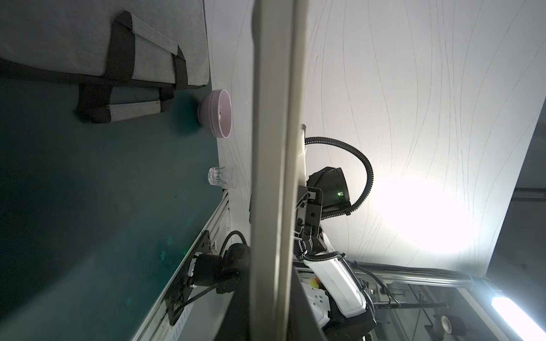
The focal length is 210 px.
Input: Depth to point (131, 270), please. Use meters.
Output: Judging by eye, point (131, 270) is 0.307 metres from the camera.
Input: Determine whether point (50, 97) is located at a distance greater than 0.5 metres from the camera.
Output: No.
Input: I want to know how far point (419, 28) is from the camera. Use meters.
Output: Point (419, 28) is at a depth of 0.560 metres.
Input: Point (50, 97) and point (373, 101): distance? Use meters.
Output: Taking depth into account, point (50, 97) and point (373, 101) are 0.680 metres apart.
